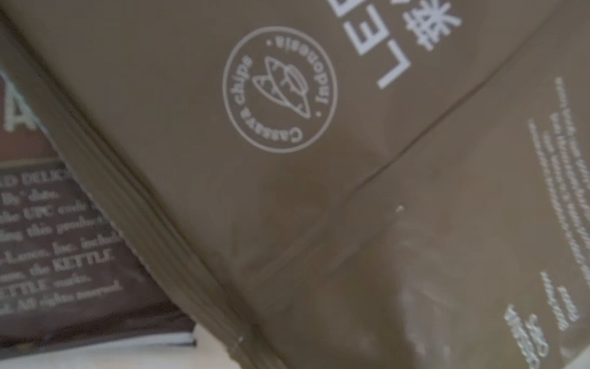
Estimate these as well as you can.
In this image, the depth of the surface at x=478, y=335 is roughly 10.0 cm.
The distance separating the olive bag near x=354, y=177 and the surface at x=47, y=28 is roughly 8.1 cm.
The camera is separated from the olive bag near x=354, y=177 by 9.5 cm.
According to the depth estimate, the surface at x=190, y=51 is 9.6 cm from the camera.
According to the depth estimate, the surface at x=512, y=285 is 10.1 cm from the camera.
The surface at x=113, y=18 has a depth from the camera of 9.7 cm.
